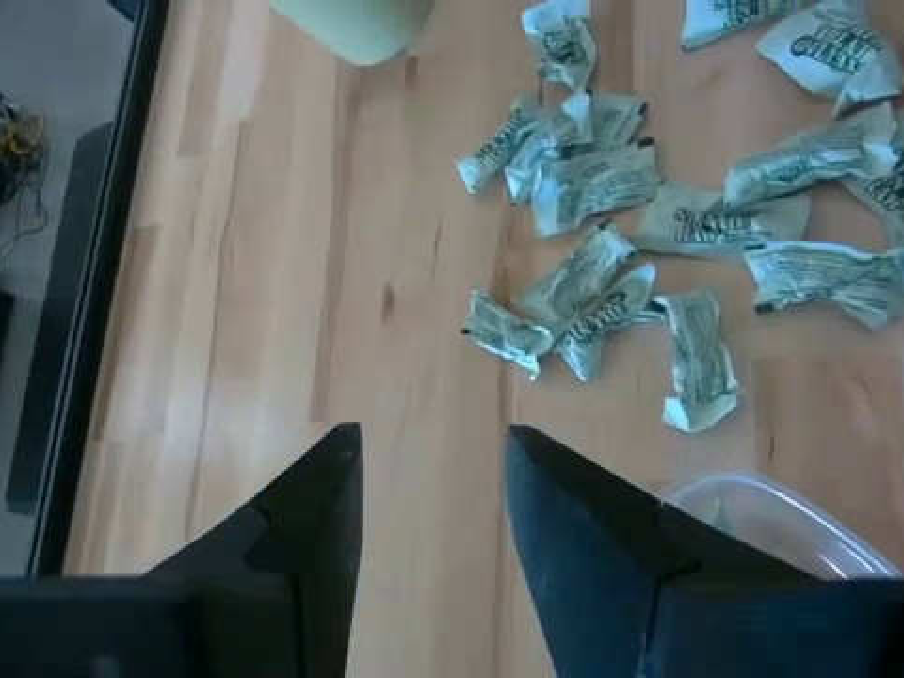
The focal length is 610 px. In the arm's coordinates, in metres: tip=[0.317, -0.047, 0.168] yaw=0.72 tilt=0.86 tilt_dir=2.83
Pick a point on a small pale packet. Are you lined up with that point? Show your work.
Small pale packet: pixel (803, 272)
Where the gripper would land if lowered straight down: (621, 517)
Gap right in the picture ~ 0.077 m
Gap up in the picture ~ 0.079 m
Picture right, in the arm's axes = (cos(yaw), sin(yaw)) = (cos(0.72), sin(0.72)) = (0.752, 0.659)
Picture up, in the arm's axes = (-sin(yaw), cos(yaw)) = (-0.659, 0.752)
Move = gap right * picture right + gap up * picture up = 0.077 * (0.752, 0.659) + 0.079 * (-0.659, 0.752) = (0.006, 0.110) m
Target = tip + move = (0.317, -0.047) + (0.006, 0.110) = (0.323, 0.063) m
Length of the move = sqrt(0.006**2 + 0.110**2) = 0.110 m
Lined up (within 0.02 m)? 0.110 >= 0.02, so no
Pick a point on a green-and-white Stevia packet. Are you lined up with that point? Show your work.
Green-and-white Stevia packet: pixel (703, 403)
Where the gripper would land if lowered straight down: (621, 517)
Gap right in the picture ~ 0.037 m
Gap up in the picture ~ 0.039 m
Picture right, in the arm's axes = (cos(yaw), sin(yaw)) = (cos(0.72), sin(0.72)) = (0.752, 0.659)
Picture up, in the arm's axes = (-sin(yaw), cos(yaw)) = (-0.659, 0.752)
Move = gap right * picture right + gap up * picture up = 0.037 * (0.752, 0.659) + 0.039 * (-0.659, 0.752) = (0.002, 0.054) m
Target = tip + move = (0.317, -0.047) + (0.002, 0.054) = (0.319, 0.007) m
Length of the move = sqrt(0.002**2 + 0.054**2) = 0.054 m
Lined up (within 0.02 m)? 0.054 >= 0.02, so no
